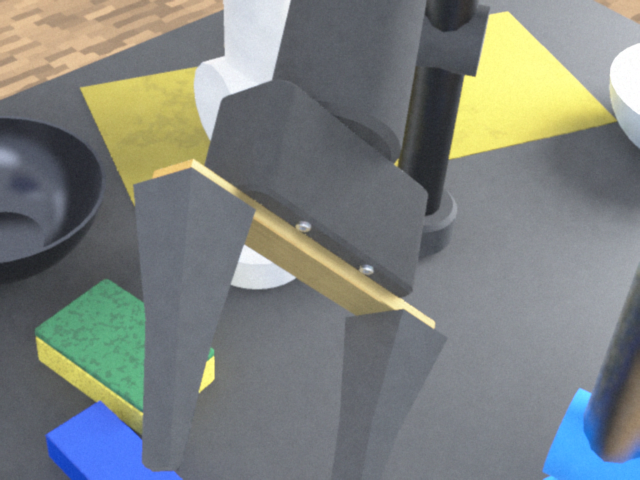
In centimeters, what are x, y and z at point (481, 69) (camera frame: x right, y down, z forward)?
(16.4, -17.3, 112.1)

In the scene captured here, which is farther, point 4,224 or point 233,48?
point 4,224

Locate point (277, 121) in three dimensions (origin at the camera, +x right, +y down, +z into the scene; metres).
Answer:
(-0.014, -0.038, 0.356)

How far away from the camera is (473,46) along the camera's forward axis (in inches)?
30.49

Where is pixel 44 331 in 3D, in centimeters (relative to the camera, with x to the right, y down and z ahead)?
(-19.5, 6.5, 77.9)

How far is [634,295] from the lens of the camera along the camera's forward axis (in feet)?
1.807

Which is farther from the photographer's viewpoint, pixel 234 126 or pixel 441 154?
pixel 441 154

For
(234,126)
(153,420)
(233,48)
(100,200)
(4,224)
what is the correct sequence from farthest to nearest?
(4,224), (100,200), (233,48), (234,126), (153,420)

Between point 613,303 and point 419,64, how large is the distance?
0.844 feet

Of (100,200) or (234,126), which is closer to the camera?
(234,126)

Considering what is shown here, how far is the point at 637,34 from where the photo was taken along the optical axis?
119.6cm

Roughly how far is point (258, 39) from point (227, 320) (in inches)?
8.84

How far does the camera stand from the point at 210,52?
1.112 metres

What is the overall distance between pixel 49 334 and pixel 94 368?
0.046 meters

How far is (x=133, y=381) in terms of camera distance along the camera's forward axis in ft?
2.465

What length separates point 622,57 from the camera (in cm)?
104.2

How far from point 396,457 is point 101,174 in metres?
0.318

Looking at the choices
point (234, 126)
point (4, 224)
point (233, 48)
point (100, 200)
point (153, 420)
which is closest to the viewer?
point (153, 420)

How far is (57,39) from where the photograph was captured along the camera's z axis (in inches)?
110.05

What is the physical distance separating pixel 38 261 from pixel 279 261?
0.467 metres

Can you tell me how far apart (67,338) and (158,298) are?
0.468 metres

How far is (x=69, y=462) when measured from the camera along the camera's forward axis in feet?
2.341

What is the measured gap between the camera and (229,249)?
0.336 meters
